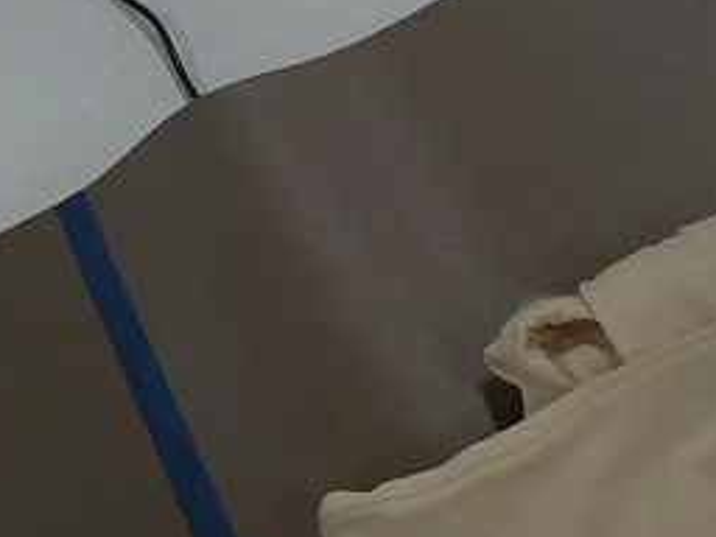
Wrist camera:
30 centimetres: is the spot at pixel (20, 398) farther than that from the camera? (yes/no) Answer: Yes
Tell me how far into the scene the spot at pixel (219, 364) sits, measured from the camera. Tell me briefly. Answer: The spot at pixel (219, 364) appears at a camera distance of 35.0 centimetres.
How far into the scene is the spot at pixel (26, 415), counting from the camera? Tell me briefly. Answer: Seen from the camera, the spot at pixel (26, 415) lies at a depth of 35.6 centimetres.
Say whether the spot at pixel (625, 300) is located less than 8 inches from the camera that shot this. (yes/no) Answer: No
